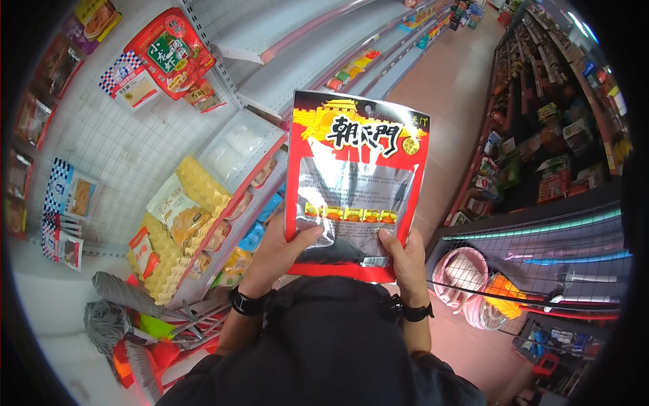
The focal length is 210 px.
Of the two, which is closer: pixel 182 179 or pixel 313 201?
pixel 313 201

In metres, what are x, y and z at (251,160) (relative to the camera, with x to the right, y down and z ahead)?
(-0.278, -0.163, 0.771)

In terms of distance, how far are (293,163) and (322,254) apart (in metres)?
0.130

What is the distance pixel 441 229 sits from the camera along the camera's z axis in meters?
1.275

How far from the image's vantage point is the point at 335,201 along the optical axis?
264 mm

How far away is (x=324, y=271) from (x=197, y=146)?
0.839 meters

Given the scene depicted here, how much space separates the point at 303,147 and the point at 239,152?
604 millimetres

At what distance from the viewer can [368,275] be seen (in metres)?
0.308

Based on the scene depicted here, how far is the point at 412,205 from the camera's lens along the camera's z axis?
0.278 meters

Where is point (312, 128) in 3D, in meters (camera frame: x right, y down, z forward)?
(-0.012, -0.091, 0.248)

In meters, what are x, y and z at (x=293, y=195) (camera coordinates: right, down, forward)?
(-0.037, -0.009, 0.271)

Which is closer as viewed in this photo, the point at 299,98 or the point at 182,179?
the point at 299,98

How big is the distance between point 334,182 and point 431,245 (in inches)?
50.24

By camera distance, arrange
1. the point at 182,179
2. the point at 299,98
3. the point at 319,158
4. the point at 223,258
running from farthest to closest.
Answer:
1. the point at 223,258
2. the point at 182,179
3. the point at 319,158
4. the point at 299,98

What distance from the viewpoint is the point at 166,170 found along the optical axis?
0.725m

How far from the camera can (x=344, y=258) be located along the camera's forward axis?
285mm

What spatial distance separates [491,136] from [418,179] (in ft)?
5.358

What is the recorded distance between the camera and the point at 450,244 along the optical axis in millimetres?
1035

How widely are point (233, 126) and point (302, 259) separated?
73.9 centimetres

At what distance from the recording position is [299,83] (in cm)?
70.7

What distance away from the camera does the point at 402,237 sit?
0.963 ft

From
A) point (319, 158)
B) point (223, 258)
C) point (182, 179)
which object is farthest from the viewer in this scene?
point (223, 258)

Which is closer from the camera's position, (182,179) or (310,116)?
(310,116)
